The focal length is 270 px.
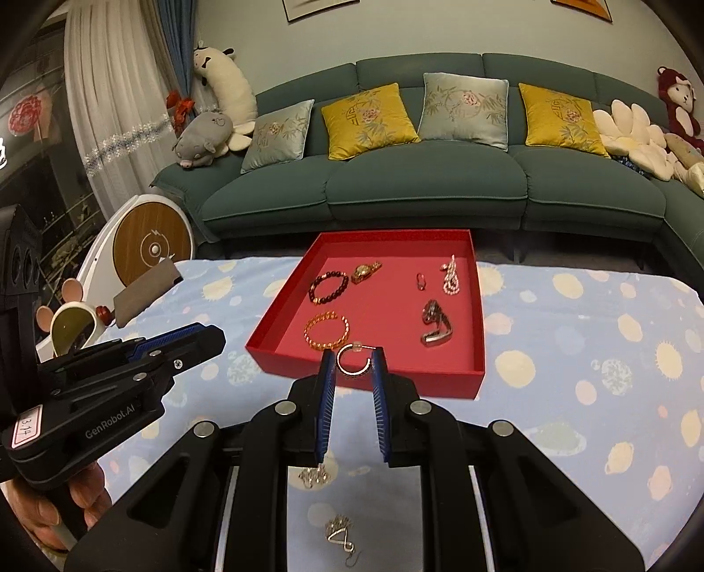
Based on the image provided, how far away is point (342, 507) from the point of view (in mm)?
170

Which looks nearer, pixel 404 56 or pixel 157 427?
pixel 157 427

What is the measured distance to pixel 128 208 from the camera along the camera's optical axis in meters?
0.85

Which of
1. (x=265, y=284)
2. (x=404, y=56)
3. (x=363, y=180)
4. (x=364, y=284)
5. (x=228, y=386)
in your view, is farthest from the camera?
(x=404, y=56)

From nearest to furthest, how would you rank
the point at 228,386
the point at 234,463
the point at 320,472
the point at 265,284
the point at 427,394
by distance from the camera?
1. the point at 234,463
2. the point at 320,472
3. the point at 427,394
4. the point at 228,386
5. the point at 265,284

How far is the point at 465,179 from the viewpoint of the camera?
30.00 inches

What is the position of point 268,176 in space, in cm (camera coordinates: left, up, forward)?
(37.7, 49.0, 111.5)

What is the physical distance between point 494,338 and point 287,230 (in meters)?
1.01

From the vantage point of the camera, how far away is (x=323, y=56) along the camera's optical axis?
121.9 cm

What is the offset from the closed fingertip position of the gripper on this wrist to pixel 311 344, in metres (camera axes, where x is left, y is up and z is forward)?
(0.050, -0.034, 0.190)

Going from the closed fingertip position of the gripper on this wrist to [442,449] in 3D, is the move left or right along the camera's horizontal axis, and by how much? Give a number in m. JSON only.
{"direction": "right", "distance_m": 0.022}

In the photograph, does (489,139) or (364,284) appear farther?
(489,139)

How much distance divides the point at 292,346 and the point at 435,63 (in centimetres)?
151.3

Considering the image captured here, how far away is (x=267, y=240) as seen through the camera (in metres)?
1.51

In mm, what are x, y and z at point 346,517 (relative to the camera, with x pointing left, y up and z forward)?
(4, -191, 162)

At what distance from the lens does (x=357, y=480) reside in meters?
0.19

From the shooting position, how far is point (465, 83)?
0.89 m

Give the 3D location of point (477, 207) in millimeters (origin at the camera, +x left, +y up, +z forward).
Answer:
(-403, 249, 782)

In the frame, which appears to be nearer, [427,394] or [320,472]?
[320,472]

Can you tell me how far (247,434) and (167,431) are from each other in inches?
12.08

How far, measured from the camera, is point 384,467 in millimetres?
194

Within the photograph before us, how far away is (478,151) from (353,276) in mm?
827

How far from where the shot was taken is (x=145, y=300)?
49.2 centimetres

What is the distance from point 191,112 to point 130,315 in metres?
1.58

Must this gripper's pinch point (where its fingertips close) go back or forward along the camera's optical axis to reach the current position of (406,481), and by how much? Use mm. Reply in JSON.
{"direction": "forward", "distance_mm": 51}

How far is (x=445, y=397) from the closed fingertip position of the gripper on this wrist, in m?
0.15

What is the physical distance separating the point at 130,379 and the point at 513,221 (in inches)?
39.88
